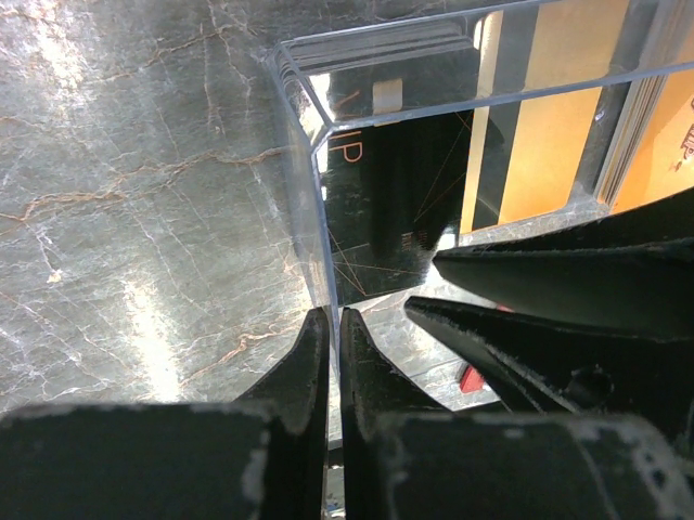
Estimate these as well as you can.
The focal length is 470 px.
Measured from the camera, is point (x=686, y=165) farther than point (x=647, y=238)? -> yes
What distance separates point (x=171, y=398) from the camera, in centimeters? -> about 22.5 cm
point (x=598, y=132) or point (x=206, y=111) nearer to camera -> point (x=206, y=111)
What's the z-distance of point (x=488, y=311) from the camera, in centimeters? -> about 12.6 cm
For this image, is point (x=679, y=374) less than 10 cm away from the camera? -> yes
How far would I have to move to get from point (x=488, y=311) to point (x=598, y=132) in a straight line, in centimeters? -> about 11.9 cm
